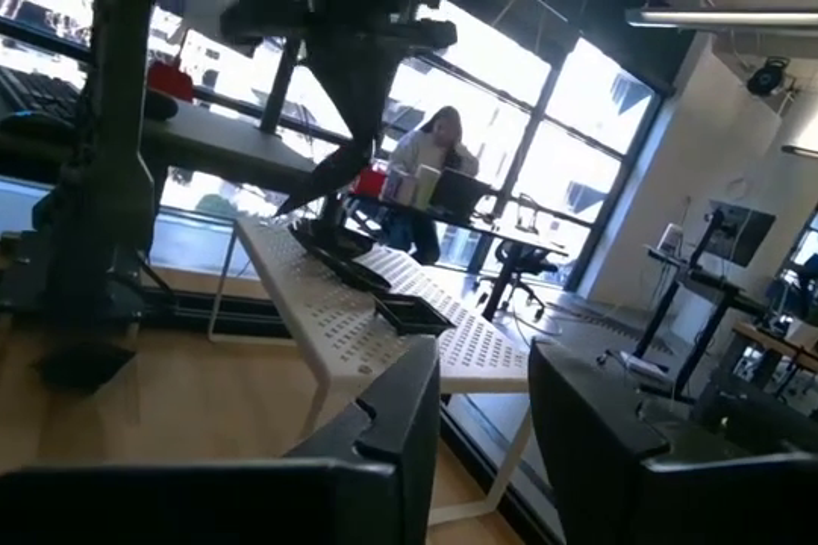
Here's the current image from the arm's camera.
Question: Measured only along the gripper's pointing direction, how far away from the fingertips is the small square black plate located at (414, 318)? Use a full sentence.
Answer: The small square black plate located at (414, 318) lies ahead of the gripper tips, along the gripper axis, by 29.7 cm.

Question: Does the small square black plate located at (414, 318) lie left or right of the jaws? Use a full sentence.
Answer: In the photo, the small square black plate located at (414, 318) is found to the left of the gripper.

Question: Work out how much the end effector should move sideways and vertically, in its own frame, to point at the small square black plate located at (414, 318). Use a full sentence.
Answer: To line the gripper up with the small square black plate located at (414, 318) in its own frame, it should move 3.7 cm to the left and 13.4 cm down.

